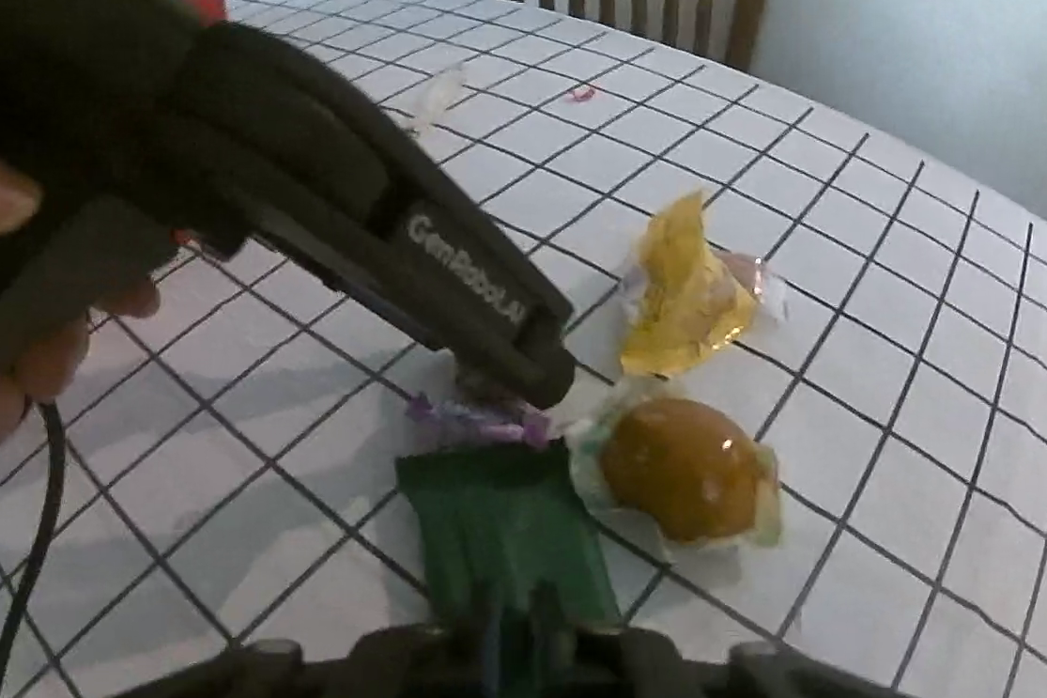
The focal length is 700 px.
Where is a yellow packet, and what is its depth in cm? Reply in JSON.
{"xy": [694, 303], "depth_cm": 22.3}
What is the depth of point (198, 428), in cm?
21.9
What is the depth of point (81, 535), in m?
0.193
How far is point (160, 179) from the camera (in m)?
0.093
